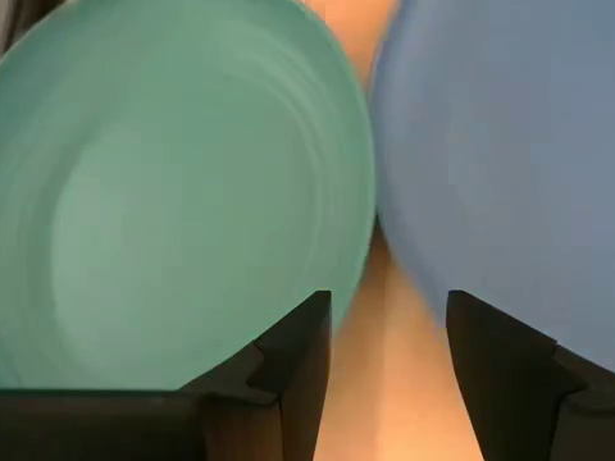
Would lifting the green plate @ (155,206) straight up in the picture leave it on the left side of the image? Answer: yes
To move the green plate @ (155,206) off the picture by the shortest route, should it be slid left or right? Answer: left
